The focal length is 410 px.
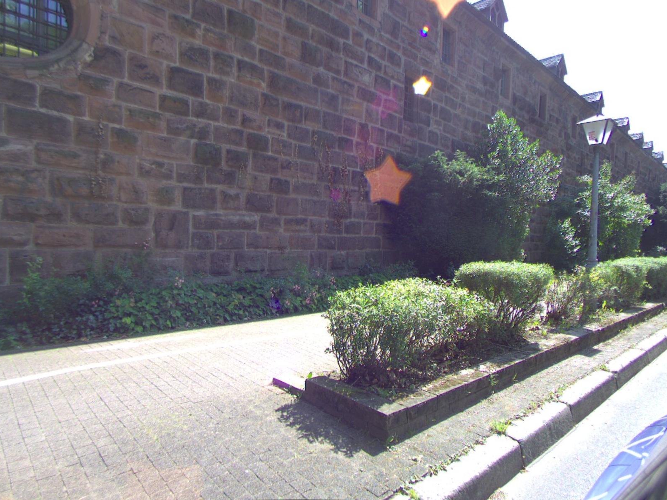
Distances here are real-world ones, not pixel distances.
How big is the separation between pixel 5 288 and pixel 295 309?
4.34 meters

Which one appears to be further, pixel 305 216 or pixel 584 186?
pixel 584 186

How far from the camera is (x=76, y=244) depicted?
6.10 m

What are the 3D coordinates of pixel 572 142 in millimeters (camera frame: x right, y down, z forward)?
(11958, -5190, 21641)

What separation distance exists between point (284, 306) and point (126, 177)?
3.35 metres

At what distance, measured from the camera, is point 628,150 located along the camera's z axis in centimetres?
3019

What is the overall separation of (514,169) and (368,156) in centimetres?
473

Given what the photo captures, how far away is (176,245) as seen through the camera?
7.21 meters

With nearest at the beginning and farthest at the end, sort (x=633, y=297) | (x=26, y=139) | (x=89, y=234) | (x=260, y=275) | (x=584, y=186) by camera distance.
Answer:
(x=26, y=139)
(x=89, y=234)
(x=260, y=275)
(x=633, y=297)
(x=584, y=186)

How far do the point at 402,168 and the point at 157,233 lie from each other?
6.51 metres

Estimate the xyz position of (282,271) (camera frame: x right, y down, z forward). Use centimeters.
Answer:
(-112, 44, 897)

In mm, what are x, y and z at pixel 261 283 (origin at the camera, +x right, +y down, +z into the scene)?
(-1340, 602, 7599)

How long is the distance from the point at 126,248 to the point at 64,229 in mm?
963

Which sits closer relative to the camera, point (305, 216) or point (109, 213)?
point (109, 213)

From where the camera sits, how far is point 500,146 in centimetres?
1240

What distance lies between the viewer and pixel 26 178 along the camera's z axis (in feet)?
18.3

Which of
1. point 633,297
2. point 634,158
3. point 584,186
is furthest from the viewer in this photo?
point 634,158

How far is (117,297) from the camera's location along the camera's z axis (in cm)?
583

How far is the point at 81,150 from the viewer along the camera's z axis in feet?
20.0

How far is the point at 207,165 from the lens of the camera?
25.0 feet

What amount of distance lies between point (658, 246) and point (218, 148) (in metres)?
40.1

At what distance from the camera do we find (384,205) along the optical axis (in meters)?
11.3

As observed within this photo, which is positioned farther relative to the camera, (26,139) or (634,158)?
(634,158)
